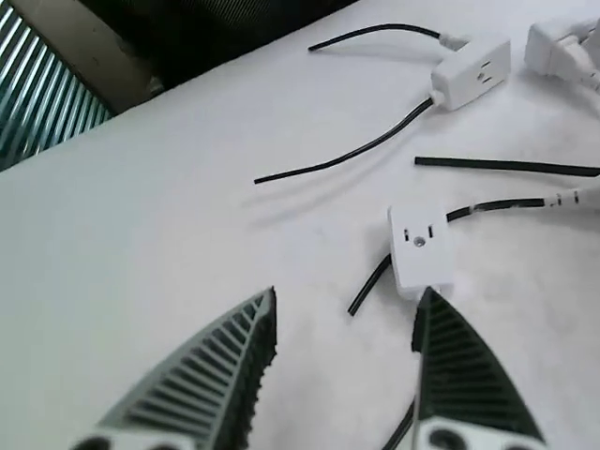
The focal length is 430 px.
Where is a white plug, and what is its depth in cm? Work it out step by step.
Position in the image: (422, 246)
Edges: (391, 253), (451, 248)
Apparent size = √((451 - 391)² + (253 - 248)²) = 60 px
Actual size ≈ 2.6 cm
Depth = focal length · actual size / apparent size = 430 · 2.6 / 60 = 18.6 cm
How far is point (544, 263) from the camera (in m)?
0.19
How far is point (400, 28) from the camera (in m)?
0.29
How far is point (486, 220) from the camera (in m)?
0.21
